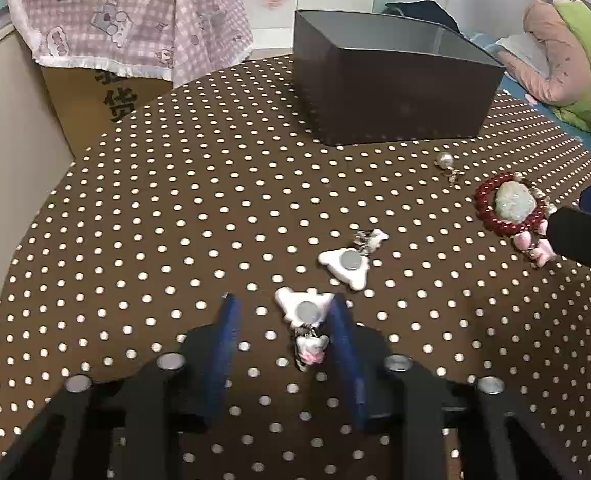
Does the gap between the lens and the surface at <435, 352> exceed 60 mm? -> yes
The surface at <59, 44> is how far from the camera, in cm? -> 48.9 cm
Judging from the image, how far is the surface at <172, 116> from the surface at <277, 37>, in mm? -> 1202 mm
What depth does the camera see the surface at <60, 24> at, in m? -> 0.458 m
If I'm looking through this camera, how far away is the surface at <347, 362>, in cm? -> 8.9 cm
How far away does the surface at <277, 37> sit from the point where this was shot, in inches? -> 45.1 in
